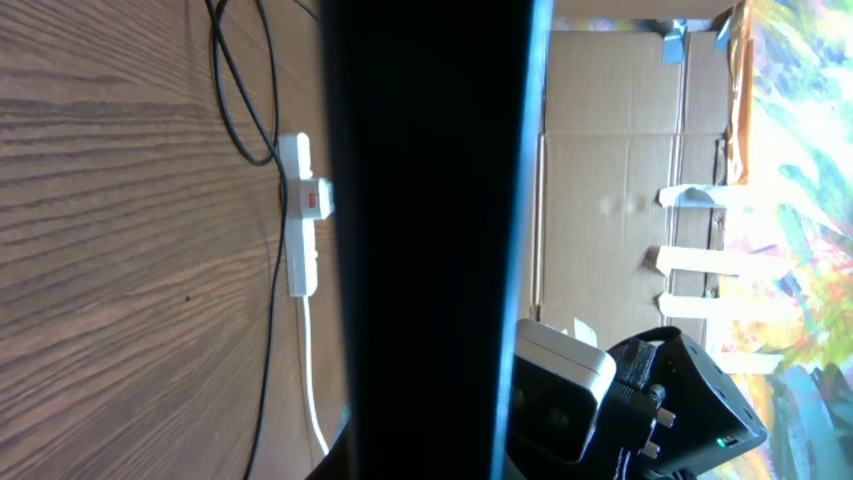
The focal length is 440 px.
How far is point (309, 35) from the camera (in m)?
0.67
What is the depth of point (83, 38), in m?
0.21
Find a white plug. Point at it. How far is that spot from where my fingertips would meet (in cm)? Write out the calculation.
Where the fingertips would meet: at (423, 394), depth: about 9.5 cm
White plug: at (309, 191), depth: about 51.8 cm
Ahead = object depth - fingertip depth = 51.8 - 9.5 = 42.3 cm
Right of the fingertips: about -14.0 cm
Down from the fingertips: about -9.3 cm
Total distance = sqrt(ahead^2 + right^2 + down^2) = sqrt(42.3^2 + (-14.0)^2 + (-9.3)^2) = 45.5 cm
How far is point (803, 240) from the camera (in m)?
1.00
